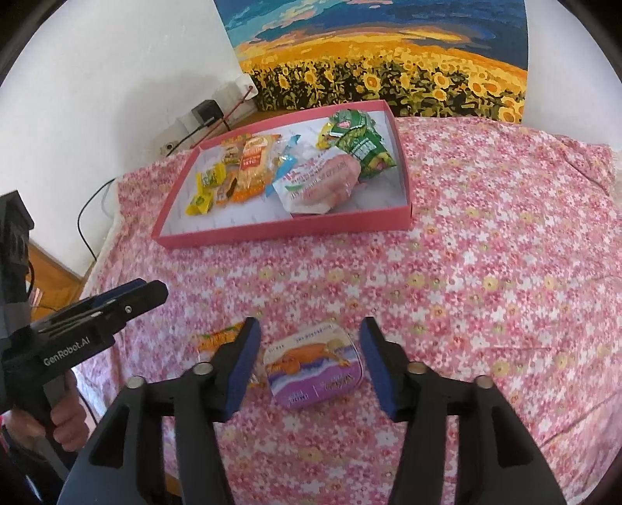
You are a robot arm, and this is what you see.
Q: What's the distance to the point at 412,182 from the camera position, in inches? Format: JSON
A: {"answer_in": 8.2}
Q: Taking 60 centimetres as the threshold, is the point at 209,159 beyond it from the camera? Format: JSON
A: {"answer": false}
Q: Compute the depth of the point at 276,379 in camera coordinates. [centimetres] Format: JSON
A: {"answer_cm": 13.7}
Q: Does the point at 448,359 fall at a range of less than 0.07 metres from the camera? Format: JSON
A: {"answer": false}
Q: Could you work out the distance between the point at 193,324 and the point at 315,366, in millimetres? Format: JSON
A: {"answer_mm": 127}
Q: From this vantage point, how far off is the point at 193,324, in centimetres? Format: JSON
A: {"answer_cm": 19.7}
